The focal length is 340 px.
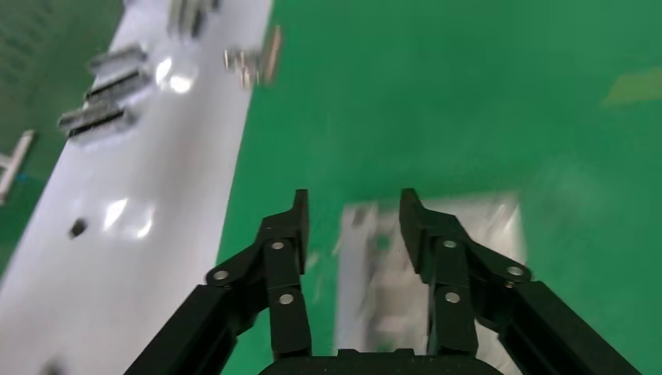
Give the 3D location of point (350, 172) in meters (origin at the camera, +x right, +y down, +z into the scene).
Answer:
(0.015, -0.016, 0.273)

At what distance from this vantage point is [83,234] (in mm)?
383

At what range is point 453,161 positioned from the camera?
0.809ft

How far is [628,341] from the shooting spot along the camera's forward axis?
17.9 centimetres

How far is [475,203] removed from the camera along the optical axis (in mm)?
231

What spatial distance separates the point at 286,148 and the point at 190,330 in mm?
231

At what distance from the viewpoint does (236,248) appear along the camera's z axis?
291 mm

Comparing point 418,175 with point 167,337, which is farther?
point 418,175

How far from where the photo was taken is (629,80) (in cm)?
22.7

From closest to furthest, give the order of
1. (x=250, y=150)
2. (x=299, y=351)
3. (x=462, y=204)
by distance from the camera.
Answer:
(x=299, y=351)
(x=462, y=204)
(x=250, y=150)

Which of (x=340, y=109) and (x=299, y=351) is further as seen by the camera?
(x=340, y=109)

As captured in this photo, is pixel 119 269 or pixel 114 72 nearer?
pixel 119 269

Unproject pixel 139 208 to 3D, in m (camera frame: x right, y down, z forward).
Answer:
(-0.211, 0.019, 0.371)

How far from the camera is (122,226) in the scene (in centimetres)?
36.8

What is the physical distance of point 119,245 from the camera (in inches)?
14.15

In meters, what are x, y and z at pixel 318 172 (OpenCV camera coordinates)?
(-0.011, -0.016, 0.283)

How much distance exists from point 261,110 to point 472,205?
216mm

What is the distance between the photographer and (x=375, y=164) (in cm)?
26.7

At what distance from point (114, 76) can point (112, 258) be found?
0.928 feet

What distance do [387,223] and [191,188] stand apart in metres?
0.22

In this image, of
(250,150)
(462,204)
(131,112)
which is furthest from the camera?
(131,112)

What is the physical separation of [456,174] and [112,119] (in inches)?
16.81

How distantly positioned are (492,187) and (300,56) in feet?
0.72
